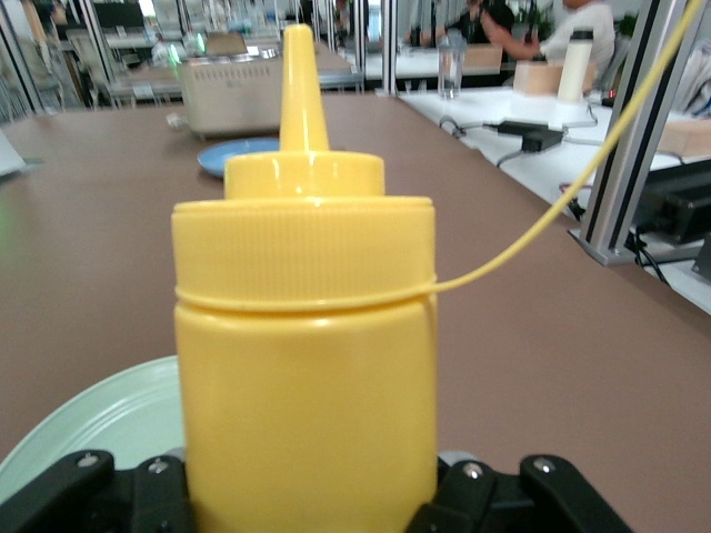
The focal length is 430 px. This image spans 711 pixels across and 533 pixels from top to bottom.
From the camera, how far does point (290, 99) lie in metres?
0.10

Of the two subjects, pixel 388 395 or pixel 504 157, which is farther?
pixel 504 157

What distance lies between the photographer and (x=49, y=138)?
108.6 cm

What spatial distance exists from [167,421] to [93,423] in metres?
0.05

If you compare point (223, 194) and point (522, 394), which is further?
point (223, 194)

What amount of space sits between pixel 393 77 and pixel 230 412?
1643 millimetres

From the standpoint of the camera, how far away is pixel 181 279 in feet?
0.29

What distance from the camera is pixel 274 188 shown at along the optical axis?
0.276ft

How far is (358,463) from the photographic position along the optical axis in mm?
83

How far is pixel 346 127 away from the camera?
1.11 meters

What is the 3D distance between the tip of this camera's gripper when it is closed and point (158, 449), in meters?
0.20

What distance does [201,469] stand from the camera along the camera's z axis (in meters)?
0.09

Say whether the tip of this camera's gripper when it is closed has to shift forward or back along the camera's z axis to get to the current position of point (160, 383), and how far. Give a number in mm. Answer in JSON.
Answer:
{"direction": "forward", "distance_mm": 175}

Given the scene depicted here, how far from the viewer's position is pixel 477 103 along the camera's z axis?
1354 millimetres

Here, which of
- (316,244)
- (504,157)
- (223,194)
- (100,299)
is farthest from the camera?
(504,157)

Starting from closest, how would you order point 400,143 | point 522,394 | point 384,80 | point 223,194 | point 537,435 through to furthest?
point 537,435, point 522,394, point 223,194, point 400,143, point 384,80

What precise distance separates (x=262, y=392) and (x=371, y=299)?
26 mm

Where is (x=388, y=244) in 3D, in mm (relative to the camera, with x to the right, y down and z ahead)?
(6, -4, 82)

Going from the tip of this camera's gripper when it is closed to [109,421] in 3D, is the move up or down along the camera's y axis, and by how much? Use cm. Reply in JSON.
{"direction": "down", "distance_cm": 5.4}

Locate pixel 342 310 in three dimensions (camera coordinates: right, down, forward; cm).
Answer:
(-0.3, 0.8, 8.0)

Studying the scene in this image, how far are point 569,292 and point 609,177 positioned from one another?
147 mm

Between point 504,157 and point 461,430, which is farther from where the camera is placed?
point 504,157

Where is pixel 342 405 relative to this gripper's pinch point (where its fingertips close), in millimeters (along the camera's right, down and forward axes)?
(8, -34, -84)

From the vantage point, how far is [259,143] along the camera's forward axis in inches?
36.84

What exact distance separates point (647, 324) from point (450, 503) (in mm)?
407

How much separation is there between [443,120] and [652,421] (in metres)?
0.97

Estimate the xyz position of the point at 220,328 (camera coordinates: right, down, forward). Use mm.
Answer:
(-25, 11, 79)
